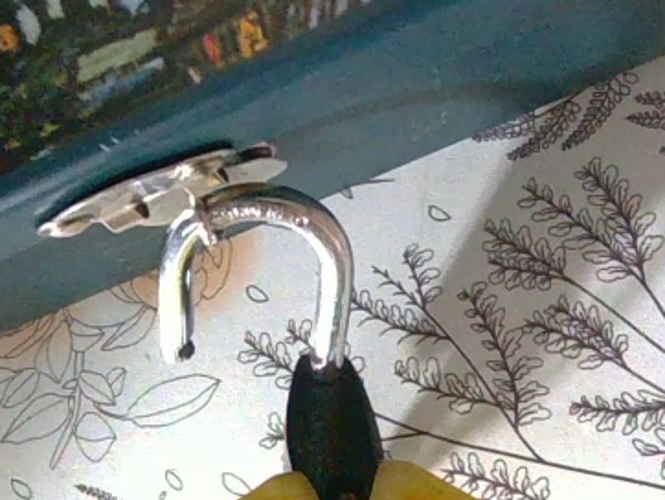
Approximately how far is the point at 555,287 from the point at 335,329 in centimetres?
4.8

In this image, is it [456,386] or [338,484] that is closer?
[338,484]

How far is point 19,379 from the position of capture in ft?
0.491

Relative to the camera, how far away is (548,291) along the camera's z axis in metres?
0.126

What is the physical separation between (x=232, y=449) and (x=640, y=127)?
0.312 ft

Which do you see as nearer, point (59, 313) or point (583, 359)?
point (583, 359)

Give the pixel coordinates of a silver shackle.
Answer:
(274, 221)

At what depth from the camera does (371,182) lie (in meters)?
0.134

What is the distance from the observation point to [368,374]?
133 millimetres

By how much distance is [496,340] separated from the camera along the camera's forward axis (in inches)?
5.04

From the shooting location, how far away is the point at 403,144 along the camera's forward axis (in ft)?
0.378

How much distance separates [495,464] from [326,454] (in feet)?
0.156

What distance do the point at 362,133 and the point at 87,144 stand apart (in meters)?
0.045

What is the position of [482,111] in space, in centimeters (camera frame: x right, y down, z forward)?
(2.4, -2.2, 11.3)

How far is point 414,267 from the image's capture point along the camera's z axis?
0.432 ft

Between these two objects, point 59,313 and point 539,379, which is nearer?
point 539,379

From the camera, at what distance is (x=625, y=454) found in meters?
0.123

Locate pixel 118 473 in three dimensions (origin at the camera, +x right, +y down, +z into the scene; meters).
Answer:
(-0.043, 0.045, 0.144)

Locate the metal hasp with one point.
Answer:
(155, 190)

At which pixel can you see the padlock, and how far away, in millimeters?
[333,425], 95 millimeters
